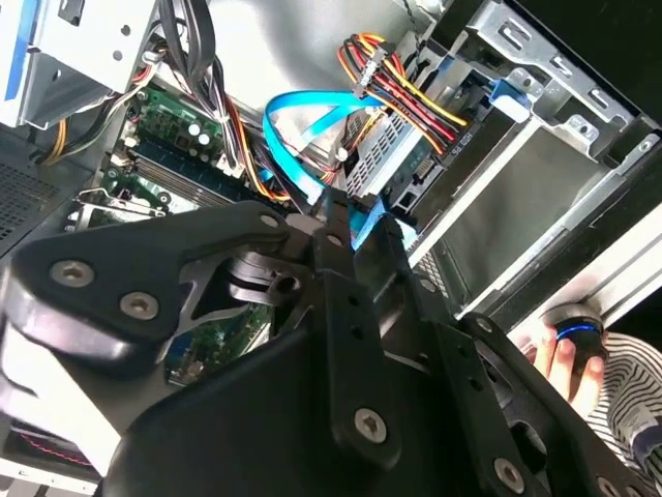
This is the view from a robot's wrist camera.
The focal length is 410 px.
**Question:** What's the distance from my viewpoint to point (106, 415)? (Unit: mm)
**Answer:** 61 mm

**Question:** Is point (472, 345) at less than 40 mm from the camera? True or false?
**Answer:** false

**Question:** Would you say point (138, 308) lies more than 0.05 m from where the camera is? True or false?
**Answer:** true

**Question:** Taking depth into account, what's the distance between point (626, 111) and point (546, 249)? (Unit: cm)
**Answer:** 6.8 cm

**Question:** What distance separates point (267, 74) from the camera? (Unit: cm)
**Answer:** 31.1 cm

